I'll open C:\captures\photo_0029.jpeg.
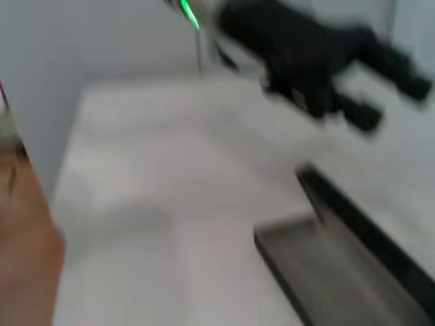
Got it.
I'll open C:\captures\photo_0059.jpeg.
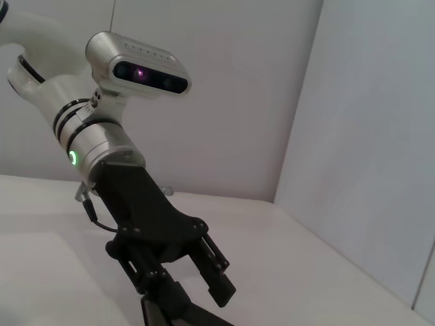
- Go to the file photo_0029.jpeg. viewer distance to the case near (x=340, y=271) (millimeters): 356
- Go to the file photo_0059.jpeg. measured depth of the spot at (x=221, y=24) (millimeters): 803
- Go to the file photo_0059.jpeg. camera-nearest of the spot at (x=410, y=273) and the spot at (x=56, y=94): spot at (x=56, y=94)
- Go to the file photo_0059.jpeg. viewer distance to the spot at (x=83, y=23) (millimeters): 737
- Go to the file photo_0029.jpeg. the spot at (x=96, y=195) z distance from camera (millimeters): 475
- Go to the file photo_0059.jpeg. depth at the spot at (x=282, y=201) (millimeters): 879
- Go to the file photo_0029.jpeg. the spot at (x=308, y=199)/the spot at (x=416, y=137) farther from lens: spot at (x=416, y=137)
